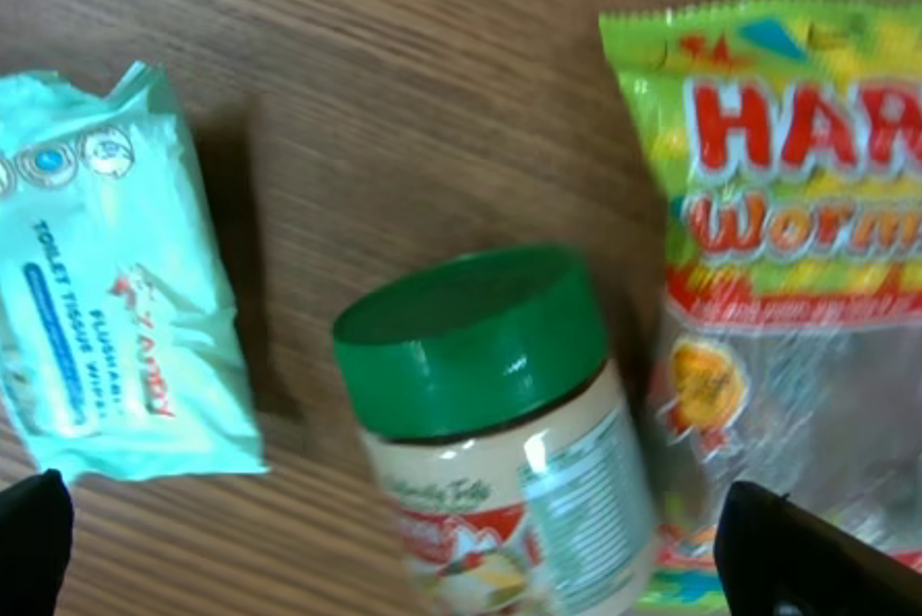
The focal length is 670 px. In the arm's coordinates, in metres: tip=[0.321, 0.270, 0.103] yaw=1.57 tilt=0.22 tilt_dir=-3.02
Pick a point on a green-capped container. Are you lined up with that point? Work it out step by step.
Green-capped container: pixel (471, 343)
Going straight down, the gripper lands at: (401, 376)
Offset right in the picture ≈ 0.015 m
Offset up in the picture ≈ 0.008 m
Picture right, in the arm's axes = (cos(yaw), sin(yaw)) = (cos(1.57), sin(1.57)) = (0.001, 1.000)
Picture up, in the arm's axes = (-sin(yaw), cos(yaw)) = (-1.000, 0.001)
Move = offset right · picture right + offset up · picture up = 0.015 · (0.001, 1.000) + 0.008 · (-1.000, 0.001) = (-0.008, 0.015) m
Target = tip + move = (0.321, 0.270) + (-0.008, 0.015) = (0.313, 0.285) m
Distance to move = √((-0.008)² + 0.015²) = 0.017 m
Lined up (within 0.02 m)? 0.017 < 0.02, so yes
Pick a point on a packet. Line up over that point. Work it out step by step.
Packet: pixel (94, 285)
Going straight down, the gripper lands at: (401, 376)
Offset right in the picture ≈ -0.086 m
Offset up in the picture ≈ 0.009 m
Picture right, in the arm's axes = (cos(yaw), sin(yaw)) = (cos(1.57), sin(1.57)) = (0.001, 1.000)
Picture up, in the arm's axes = (-sin(yaw), cos(yaw)) = (-1.000, 0.001)
Move = offset right · picture right + offset up · picture up = -0.086 · (0.001, 1.000) + 0.009 · (-1.000, 0.001) = (-0.009, -0.086) m
Target = tip + move = (0.321, 0.270) + (-0.009, -0.086) = (0.312, 0.184) m
Distance to move = √((-0.009)² + (-0.086)²) = 0.086 m
Lined up before moving (within 0.02 m)? 0.086 ≥ 0.02, so no
